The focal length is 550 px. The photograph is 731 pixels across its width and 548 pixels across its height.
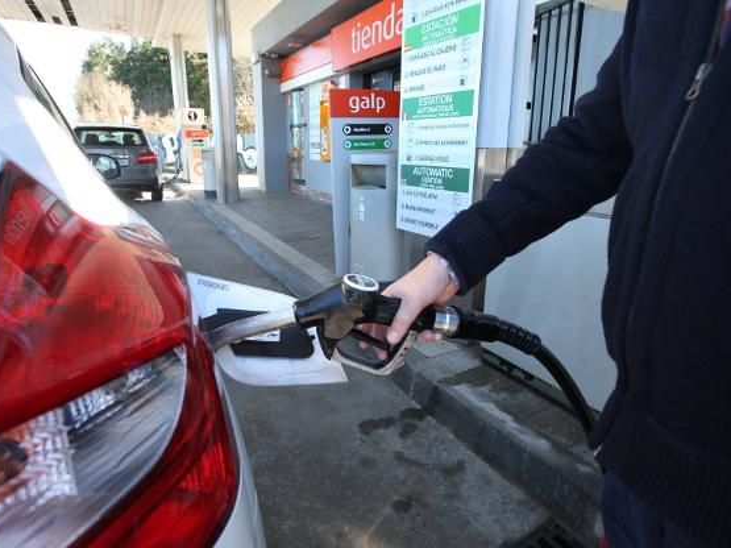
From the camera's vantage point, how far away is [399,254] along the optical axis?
4.48 metres

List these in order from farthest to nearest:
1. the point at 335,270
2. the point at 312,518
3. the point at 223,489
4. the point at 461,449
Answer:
the point at 335,270 > the point at 461,449 > the point at 312,518 > the point at 223,489

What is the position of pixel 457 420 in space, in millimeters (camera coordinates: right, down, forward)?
(503, 800, 2998)

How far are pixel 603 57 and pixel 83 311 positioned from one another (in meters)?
2.58

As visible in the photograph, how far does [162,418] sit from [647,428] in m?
0.68

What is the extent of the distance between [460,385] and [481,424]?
0.39 m

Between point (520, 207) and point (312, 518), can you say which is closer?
point (520, 207)

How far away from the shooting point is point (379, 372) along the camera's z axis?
3.47 feet

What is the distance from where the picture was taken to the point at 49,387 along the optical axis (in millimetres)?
602

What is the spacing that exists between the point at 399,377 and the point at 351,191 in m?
1.79

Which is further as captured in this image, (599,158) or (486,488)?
(486,488)

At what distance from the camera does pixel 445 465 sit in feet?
8.90

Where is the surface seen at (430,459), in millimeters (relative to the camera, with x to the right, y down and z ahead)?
(325, 930, 2767)

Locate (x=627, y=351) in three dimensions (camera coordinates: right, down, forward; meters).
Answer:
(0.38, 0.11, 0.80)

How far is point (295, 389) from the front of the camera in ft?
11.7

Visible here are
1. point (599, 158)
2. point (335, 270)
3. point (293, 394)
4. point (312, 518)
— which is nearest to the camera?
point (599, 158)

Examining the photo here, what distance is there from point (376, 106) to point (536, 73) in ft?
6.71

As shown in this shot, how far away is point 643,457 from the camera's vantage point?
0.80 m

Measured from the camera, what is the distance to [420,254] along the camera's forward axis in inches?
172

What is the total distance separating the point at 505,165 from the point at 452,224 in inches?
85.5

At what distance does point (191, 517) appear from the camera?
0.72m

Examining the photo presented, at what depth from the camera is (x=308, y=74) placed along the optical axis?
11.7 metres
